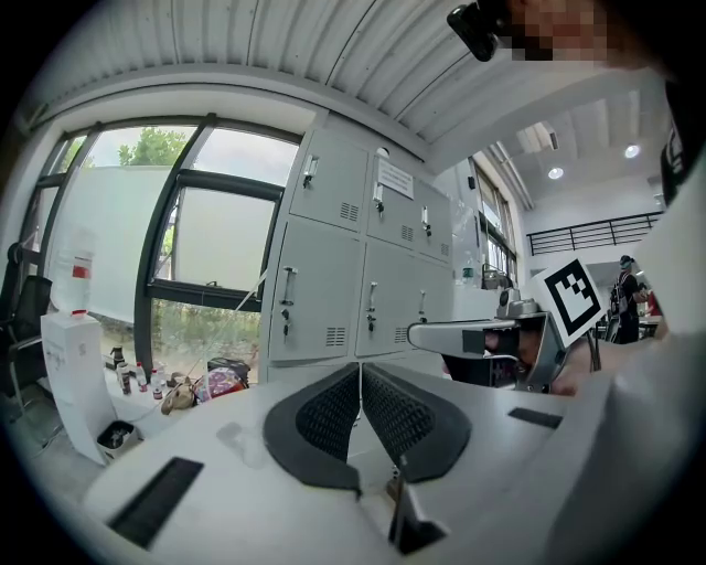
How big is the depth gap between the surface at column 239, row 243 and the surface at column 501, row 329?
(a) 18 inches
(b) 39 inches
b
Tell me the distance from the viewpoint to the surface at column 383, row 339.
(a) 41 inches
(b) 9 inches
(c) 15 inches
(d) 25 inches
d
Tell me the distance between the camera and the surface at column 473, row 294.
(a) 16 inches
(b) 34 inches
b
